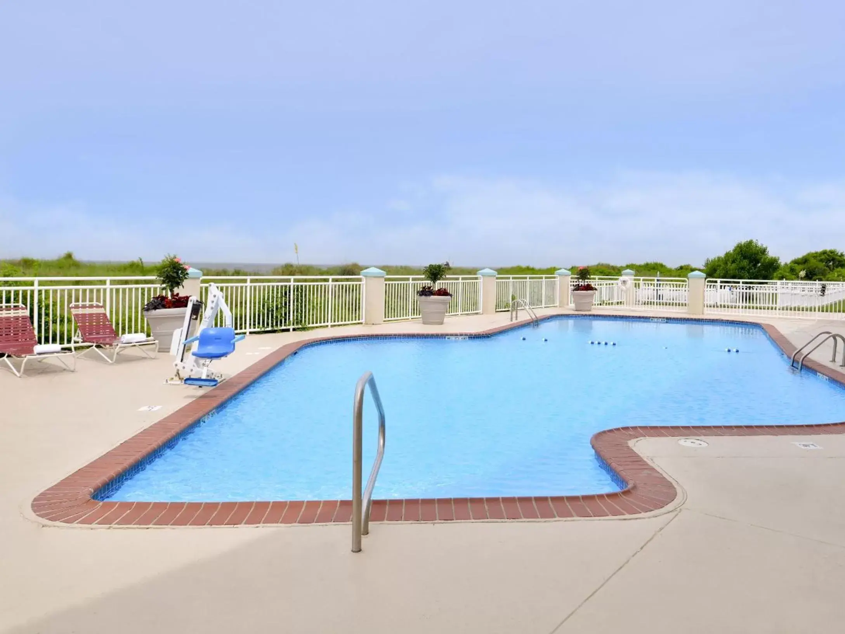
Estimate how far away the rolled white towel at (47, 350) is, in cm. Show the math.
Opposite edges: (33, 349), (61, 347)
Actual size ≈ 33.4 cm
Apparent size = √((61 - 33)² + (349 - 347)²) = 28 px
Focal length ≈ 600 px
Distance from the camera = focal length · actual size / apparent size = 600 · 33.4 / 28 = 715.7 cm
